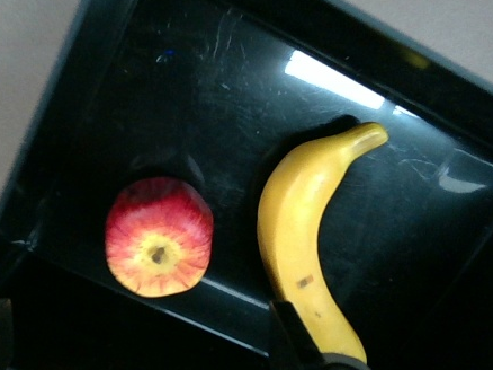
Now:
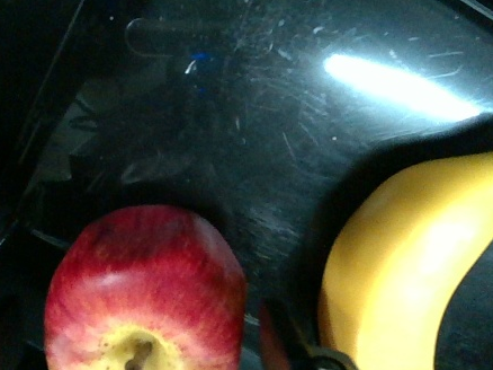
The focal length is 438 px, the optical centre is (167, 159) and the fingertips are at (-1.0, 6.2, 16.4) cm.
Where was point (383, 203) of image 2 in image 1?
[284, 166]
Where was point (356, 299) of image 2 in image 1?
[272, 220]
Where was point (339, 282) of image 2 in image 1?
[263, 213]
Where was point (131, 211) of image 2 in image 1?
[144, 181]
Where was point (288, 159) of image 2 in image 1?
[233, 146]
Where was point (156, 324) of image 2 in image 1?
[167, 231]
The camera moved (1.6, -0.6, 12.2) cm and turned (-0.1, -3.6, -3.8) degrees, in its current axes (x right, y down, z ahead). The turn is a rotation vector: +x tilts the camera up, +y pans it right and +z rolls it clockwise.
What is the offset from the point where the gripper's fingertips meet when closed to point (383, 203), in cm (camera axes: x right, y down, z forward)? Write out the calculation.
In image 1: (284, 166)
Lens distortion: small
Without the rotation = (284, 166) rotated by (0.1, 3.6, 3.8) degrees = (313, 174)
Disparity in x = 313 - 383 = -70 px
Pixels from centre = 313 - 167 = 146 px
Depth = (focal length × move right - pixels from centre × move ahead) / disparity = (438 × 1.6 - 146 × 12.2) / (-70) = (700.8 - 1781.2) / (-70) = -1080.4 / (-70) = 15.4 cm
Right of the camera = (x - centre x) × depth / focal length = (383 - 167) × 15.4 / 438 = 7.6 cm
Down from the camera = (y - centre y) × depth / focal length = (203 - 159) × 15.4 / 438 = 1.5 cm
From the fingertips = (right, down, depth) - fingertips = (7.6, 1.5, 15.4) - (-1.0, 6.2, 16.4) = (8.6, -4.7, -1.0) cm
Is that point where the fingertips would close? no
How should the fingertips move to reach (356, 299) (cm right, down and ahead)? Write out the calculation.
In image 1: (272, 220)
Lens distortion: small
Without the rotation = (272, 220) rotated by (0.1, 3.6, 3.8) degrees = (297, 228)
Disparity in y = 228 - 299 = -71 px
Pixels from centre = 228 - 159 = 69 px
Depth = (focal length × move down - pixels from centre × move ahead) / disparity = (438 × (-0.6) - 69 × 12.2) / (-71) = (-262.8 - 841.8) / (-71) = -1104.6 / (-71) = 15.6 cm
Right of the camera = (x - centre x) × depth / focal length = (356 - 167) × 15.6 / 438 = 6.7 cm
Down from the camera = (y - centre y) × depth / focal length = (299 - 159) × 15.6 / 438 = 5.0 cm
From the fingertips = (right, down, depth) - fingertips = (6.7, 5.0, 15.6) - (-1.0, 6.2, 16.4) = (7.7, -1.2, -0.8) cm
Is that point where the fingertips would close? no
